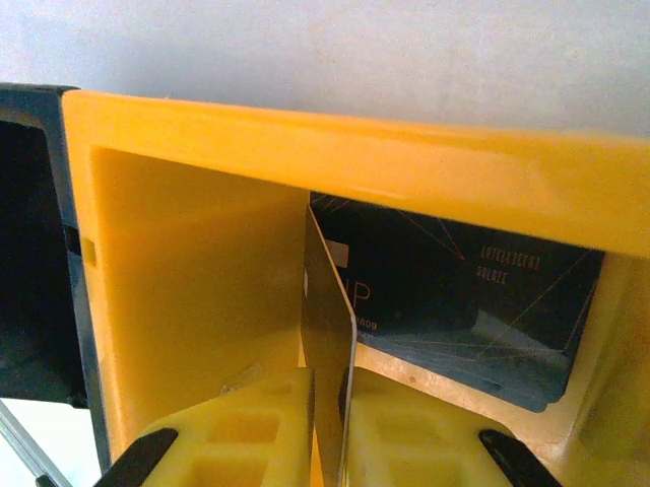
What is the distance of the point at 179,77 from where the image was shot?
172 millimetres

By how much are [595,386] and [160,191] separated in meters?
0.120

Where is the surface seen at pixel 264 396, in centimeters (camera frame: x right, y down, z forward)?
(-1.1, 2.9, 7.5)

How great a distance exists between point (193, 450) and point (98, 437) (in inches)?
3.16

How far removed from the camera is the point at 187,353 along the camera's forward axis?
0.114 m

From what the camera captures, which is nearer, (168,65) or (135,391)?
(135,391)

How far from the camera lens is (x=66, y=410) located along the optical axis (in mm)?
372

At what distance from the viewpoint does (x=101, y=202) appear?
84 millimetres

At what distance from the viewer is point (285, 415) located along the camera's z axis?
0.068 meters

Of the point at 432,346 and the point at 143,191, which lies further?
the point at 432,346

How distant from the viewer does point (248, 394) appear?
76mm

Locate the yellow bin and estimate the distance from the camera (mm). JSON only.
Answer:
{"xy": [183, 304], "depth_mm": 109}

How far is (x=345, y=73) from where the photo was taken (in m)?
0.127

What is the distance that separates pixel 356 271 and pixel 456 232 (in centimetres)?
3.7

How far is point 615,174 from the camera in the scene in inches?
1.41

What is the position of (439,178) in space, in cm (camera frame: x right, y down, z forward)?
(1.3, -0.7, 4.4)

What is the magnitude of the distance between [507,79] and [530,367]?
0.078 meters

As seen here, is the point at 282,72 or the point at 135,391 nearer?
the point at 135,391

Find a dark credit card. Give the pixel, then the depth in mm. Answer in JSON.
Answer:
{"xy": [330, 335], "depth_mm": 102}
